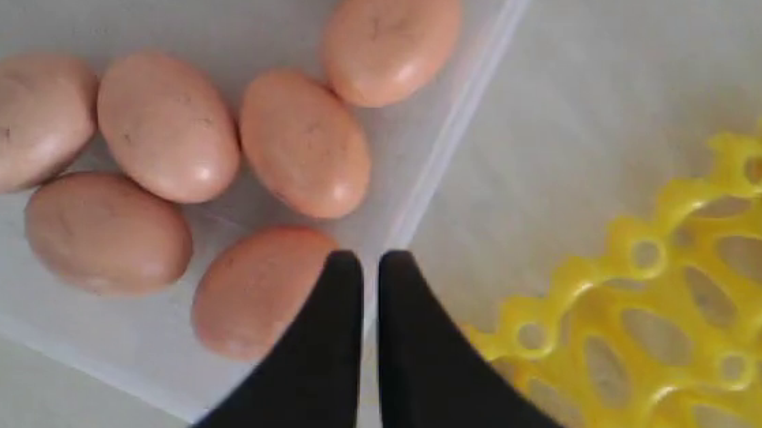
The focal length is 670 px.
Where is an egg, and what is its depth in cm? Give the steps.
Position in the image: (262, 291)
Endpoints: (213, 351), (295, 227)
Apparent size = √((295 - 213)² + (351 - 227)²) = 149 px
True size ≈ 5.0 cm
Depth = focal length × true size / apparent size = 670 × 5.0 / 149 = 22.5 cm
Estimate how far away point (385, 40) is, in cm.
23.0
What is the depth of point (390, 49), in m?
0.230
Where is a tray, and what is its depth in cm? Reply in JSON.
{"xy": [601, 291], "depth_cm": 27.8}
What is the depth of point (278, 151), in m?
0.231
